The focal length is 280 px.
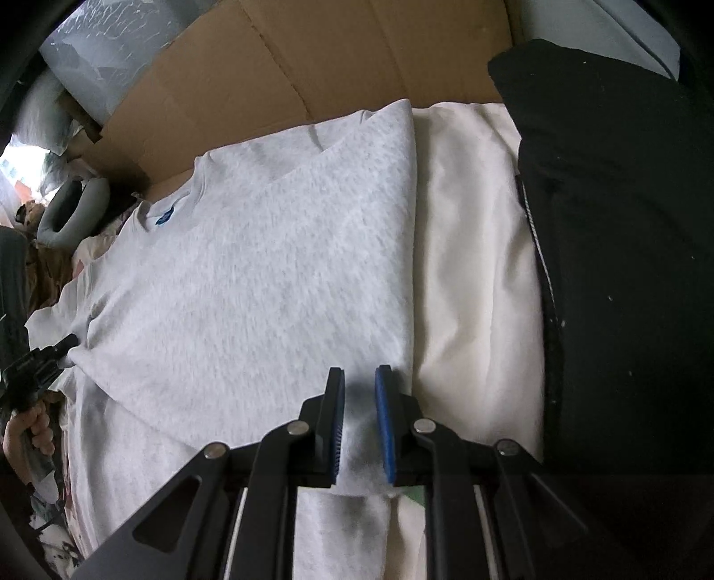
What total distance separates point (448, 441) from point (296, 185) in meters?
0.188

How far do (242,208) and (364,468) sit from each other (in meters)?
0.216

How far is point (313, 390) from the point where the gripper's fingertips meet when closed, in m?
0.025

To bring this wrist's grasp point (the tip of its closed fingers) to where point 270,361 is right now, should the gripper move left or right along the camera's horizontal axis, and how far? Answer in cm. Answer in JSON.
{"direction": "left", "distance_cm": 5.2}

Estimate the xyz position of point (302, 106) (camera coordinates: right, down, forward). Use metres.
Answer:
(-0.069, -0.235, 0.262)

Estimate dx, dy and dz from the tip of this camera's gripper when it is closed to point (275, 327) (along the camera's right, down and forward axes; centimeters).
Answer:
(-5.0, -2.2, 2.4)

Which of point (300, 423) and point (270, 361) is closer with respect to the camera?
point (300, 423)

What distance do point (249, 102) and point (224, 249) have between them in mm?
227

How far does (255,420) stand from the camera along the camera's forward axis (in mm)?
137

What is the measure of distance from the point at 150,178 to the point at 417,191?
26.45 inches

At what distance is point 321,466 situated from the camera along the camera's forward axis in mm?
65

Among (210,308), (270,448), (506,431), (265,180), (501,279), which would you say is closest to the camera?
(270,448)

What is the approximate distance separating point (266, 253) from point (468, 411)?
157 mm

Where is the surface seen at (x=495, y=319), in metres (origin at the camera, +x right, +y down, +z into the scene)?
(0.058, 0.007, 0.109)

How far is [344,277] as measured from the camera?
0.142 meters

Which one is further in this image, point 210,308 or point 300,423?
point 210,308

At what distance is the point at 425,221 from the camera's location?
142 millimetres

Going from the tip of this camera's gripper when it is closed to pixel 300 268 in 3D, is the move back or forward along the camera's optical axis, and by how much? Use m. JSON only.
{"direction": "forward", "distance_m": 0.032}

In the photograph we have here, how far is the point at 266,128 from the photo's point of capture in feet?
0.994

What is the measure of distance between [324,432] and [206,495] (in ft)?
0.131

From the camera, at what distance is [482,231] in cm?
12.7

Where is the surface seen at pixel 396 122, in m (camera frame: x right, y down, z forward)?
(0.025, -0.124, 0.158)

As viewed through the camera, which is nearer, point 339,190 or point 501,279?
point 501,279

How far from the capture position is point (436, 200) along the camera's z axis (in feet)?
0.471

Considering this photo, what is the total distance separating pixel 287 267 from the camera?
0.167 m

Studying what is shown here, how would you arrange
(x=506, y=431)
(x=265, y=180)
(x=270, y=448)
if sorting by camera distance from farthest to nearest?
(x=265, y=180), (x=506, y=431), (x=270, y=448)

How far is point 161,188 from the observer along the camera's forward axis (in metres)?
0.439
